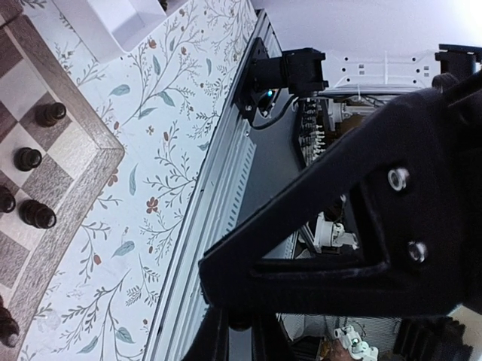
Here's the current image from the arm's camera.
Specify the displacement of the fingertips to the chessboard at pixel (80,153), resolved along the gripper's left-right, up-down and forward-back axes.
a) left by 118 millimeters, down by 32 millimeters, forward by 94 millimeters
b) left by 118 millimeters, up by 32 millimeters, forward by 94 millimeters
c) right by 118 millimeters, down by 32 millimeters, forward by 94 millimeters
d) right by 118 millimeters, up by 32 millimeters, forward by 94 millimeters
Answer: b)
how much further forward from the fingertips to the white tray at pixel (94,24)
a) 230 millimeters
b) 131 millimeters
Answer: b)
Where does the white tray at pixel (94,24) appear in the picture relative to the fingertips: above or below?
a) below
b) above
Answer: b)
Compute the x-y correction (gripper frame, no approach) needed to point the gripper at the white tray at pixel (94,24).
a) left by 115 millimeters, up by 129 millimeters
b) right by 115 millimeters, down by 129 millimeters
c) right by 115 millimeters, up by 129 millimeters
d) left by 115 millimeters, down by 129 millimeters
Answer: a)
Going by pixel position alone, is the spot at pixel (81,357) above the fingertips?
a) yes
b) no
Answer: b)
